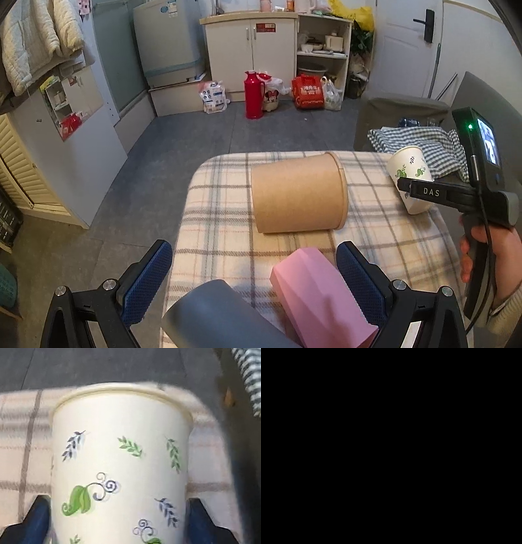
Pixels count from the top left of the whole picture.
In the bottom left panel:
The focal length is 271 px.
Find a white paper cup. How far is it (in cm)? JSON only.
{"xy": [119, 497], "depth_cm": 9.1}
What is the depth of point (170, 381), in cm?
91.7
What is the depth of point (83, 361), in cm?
101.7
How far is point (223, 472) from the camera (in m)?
0.155
